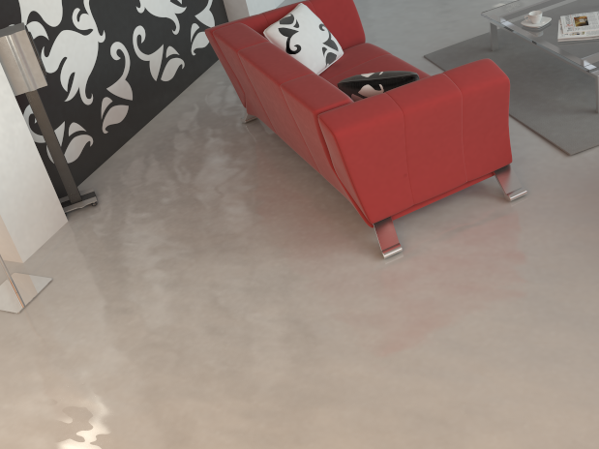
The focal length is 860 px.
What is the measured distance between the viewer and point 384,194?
4.02 meters

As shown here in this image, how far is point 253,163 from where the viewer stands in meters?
5.10

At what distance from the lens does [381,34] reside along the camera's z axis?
6314mm

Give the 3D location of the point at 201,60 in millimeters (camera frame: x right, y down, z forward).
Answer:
(-728, -1221, 6370)

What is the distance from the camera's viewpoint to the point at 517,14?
5.36 metres

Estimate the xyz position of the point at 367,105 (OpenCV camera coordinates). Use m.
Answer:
(0.30, -0.53, 3.81)

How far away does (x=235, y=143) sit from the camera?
5.35m

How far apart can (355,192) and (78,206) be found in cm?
187

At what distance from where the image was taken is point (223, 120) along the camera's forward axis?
18.6 feet

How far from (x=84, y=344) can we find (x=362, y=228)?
1450 mm

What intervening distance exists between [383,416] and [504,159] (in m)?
1.59

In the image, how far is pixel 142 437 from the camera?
3414 mm

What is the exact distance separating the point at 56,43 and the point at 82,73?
28cm

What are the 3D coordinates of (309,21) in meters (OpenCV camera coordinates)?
(0.06, -1.19, 5.01)

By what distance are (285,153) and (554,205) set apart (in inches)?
65.7

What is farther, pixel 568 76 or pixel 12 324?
pixel 568 76

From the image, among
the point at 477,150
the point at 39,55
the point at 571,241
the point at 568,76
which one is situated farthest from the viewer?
the point at 568,76

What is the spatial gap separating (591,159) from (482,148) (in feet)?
2.16

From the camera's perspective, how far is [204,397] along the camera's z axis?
3532mm

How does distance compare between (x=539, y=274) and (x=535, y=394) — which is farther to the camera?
(x=539, y=274)

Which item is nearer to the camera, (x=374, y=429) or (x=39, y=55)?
(x=374, y=429)

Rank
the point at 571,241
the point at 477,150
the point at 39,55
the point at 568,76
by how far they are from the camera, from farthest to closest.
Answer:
the point at 568,76 → the point at 39,55 → the point at 477,150 → the point at 571,241

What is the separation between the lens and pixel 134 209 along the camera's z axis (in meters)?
4.93
